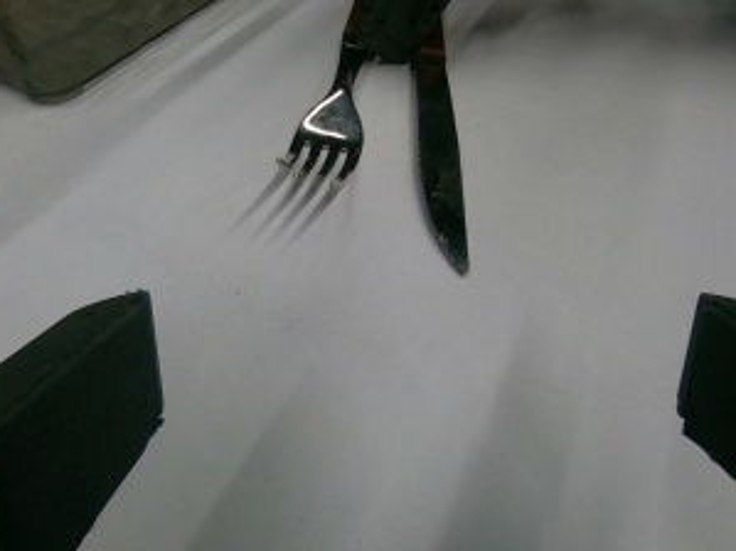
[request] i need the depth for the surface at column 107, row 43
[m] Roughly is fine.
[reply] Looks like 0.19 metres.
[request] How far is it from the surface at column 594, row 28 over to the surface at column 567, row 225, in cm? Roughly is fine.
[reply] 14 centimetres
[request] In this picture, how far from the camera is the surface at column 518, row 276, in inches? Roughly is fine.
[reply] Estimated at 6 inches.
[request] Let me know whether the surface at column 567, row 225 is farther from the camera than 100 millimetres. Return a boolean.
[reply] true
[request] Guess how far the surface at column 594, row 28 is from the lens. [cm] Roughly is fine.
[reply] 26 centimetres from the camera.
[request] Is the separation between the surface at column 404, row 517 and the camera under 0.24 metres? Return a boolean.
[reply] true
